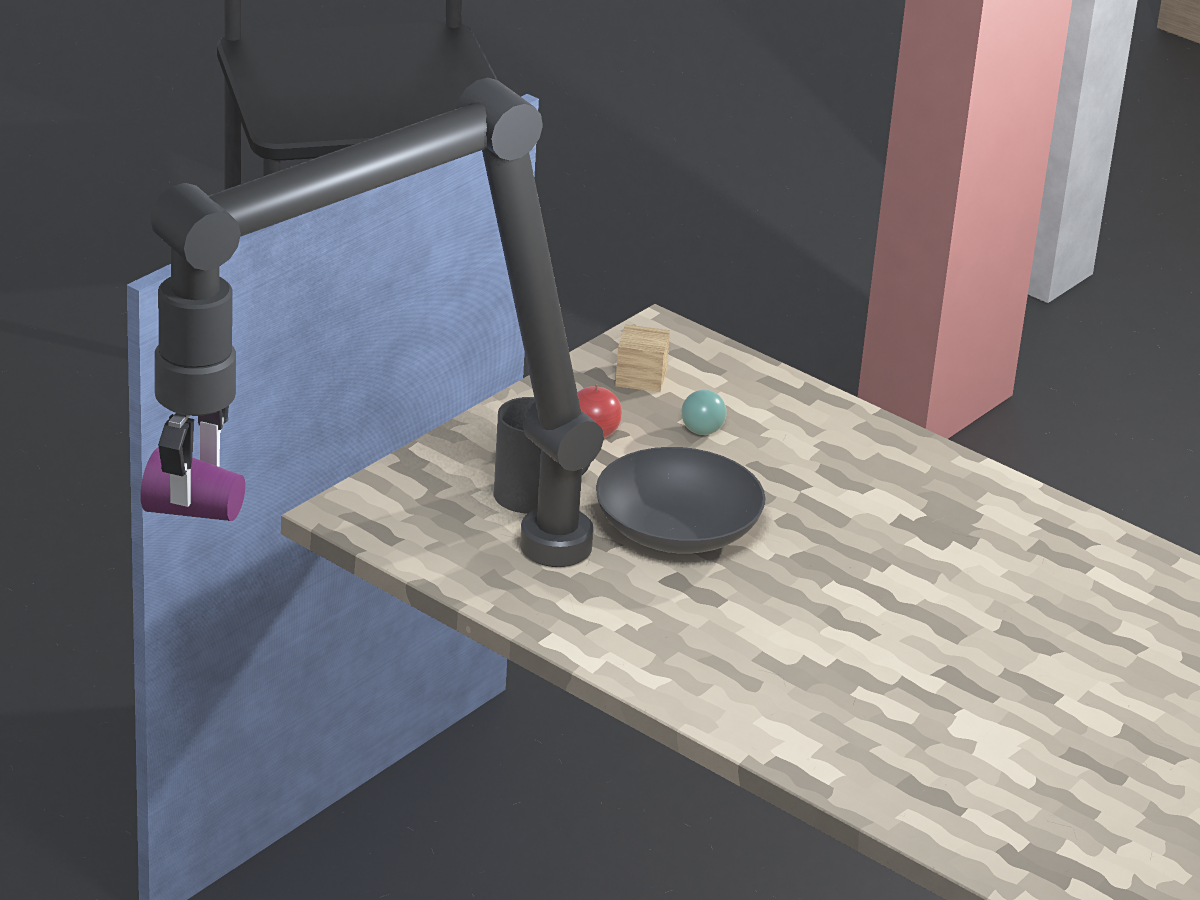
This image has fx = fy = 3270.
I'd like to know the distance between the cup at (205, 491) and the block at (642, 358).
2.7 feet

the depth at the block at (642, 358)?
13.3 feet

Measure the bowl at (680, 499) to the ball at (703, 412), straight line.
0.5 feet

Now find how far point (647, 359) is from point (290, 358).
1.5 feet

the depth at the bowl at (680, 499)?
12.7 feet

Less than 5 feet from the camera: is that where the cup at (205, 491) is? (Y/N)
N

